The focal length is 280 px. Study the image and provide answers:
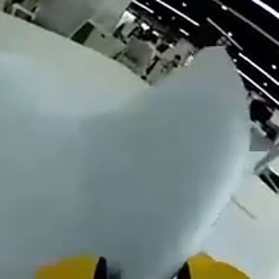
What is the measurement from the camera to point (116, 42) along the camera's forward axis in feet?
12.095

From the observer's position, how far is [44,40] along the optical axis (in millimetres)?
630

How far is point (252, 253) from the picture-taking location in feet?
1.109

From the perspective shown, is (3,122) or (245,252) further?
(245,252)

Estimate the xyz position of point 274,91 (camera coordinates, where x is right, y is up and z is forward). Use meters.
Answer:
(2.896, 1.024, 5.416)

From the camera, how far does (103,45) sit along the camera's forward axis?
12.135 ft

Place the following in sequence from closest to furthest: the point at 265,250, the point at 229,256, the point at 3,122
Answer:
the point at 3,122 → the point at 229,256 → the point at 265,250

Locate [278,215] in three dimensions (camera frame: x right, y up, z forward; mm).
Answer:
(392, -215, 696)

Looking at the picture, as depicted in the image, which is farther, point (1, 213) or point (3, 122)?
point (3, 122)

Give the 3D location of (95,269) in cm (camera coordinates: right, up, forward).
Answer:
(-1.6, -4.6, 9.1)

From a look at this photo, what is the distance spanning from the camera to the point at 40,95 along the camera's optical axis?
33.4 cm

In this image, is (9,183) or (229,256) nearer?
(9,183)

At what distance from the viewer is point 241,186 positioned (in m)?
0.679

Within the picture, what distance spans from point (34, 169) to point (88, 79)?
39.7cm

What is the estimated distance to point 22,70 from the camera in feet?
1.197

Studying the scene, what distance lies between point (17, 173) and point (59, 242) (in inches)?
2.45

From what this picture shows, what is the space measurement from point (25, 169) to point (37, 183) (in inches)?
0.62

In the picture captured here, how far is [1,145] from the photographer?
7.80 inches

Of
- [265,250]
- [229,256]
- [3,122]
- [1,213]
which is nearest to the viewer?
[1,213]

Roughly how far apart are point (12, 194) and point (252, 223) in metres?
0.430

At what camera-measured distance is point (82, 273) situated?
88mm

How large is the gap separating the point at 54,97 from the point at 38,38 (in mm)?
340

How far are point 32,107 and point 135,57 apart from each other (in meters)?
3.675
